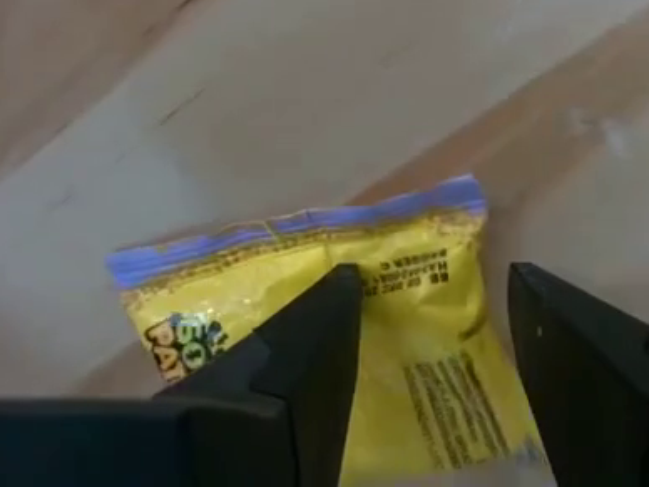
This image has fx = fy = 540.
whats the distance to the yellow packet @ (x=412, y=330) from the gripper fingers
The yellow packet @ (x=412, y=330) is 1.1 cm away.

